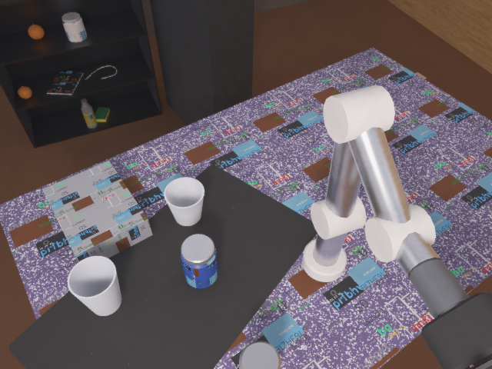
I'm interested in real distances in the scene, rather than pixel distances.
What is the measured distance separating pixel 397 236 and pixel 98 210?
625 mm

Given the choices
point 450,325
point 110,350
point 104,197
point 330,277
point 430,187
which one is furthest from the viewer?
point 430,187

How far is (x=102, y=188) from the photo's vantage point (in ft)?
3.08

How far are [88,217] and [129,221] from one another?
3.56 inches

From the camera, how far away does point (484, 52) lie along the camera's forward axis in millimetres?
2768

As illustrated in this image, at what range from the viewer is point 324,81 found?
132.7cm

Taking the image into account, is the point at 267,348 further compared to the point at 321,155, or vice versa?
the point at 321,155

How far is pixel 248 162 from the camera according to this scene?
3.567 ft

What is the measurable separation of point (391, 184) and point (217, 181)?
1.745 feet

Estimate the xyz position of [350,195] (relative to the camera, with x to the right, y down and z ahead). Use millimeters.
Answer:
(174, 19, 684)

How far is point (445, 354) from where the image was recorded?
49.5 centimetres

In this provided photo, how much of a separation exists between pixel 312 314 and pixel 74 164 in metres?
1.76

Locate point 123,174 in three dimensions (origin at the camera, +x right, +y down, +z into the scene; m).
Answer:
(-0.315, -0.025, 1.054)

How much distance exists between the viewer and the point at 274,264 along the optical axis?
890 mm

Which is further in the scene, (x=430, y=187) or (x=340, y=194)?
(x=430, y=187)

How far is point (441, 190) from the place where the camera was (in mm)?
1032

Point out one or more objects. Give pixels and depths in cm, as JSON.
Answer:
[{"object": "box", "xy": [98, 212], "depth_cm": 89.6}]

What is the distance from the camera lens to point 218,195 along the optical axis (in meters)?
1.01
